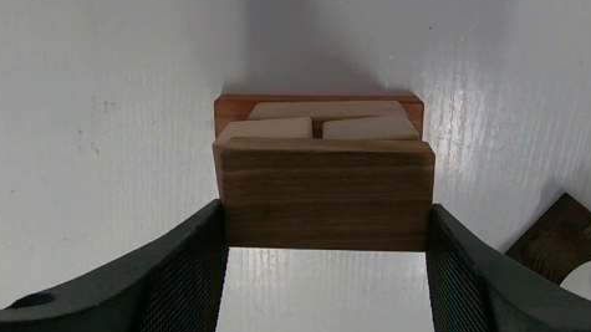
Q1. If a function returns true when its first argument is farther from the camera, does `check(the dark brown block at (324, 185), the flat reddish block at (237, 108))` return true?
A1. no

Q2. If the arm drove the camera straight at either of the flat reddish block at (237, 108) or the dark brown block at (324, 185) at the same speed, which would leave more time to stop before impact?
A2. the flat reddish block

